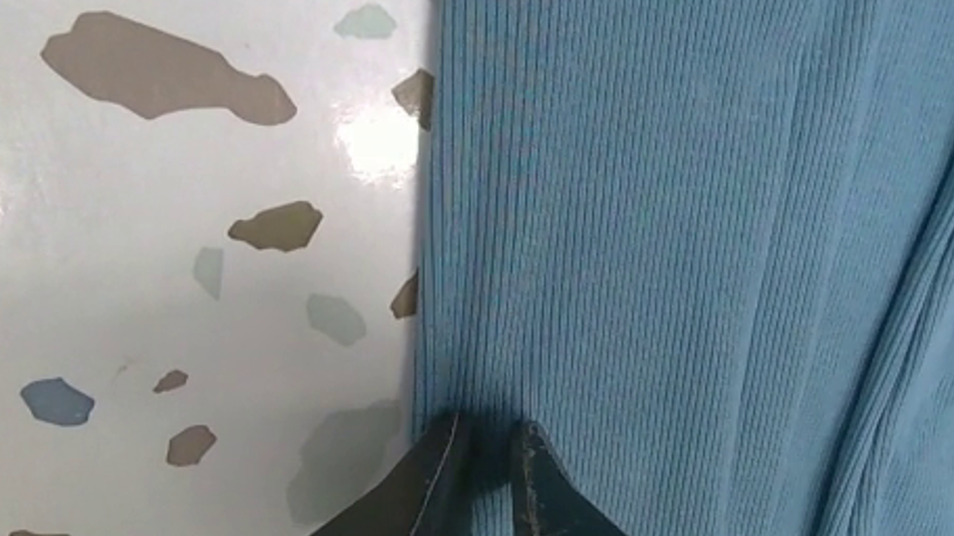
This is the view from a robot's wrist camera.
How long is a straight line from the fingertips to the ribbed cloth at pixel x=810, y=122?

About 86mm.

